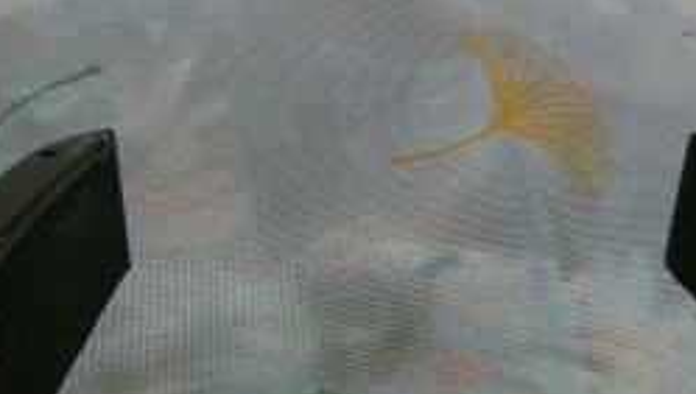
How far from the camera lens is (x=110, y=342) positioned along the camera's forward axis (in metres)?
0.131

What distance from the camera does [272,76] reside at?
0.564ft

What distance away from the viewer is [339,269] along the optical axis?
0.150 meters

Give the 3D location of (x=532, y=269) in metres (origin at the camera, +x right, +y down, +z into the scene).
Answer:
(0.048, 0.019, 0.163)

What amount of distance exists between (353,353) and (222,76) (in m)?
0.083

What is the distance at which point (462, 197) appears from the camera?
0.167 metres

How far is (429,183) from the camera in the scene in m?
0.166

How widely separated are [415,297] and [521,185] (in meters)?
0.048

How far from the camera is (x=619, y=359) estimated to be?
6.17 inches

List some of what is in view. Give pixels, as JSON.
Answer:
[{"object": "mesh", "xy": [412, 93]}]

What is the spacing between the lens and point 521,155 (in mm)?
176

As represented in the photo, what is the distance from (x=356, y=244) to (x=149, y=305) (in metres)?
0.051

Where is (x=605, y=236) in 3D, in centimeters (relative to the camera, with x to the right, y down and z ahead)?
(7.2, 1.1, 17.3)

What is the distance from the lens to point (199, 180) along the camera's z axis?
0.156m
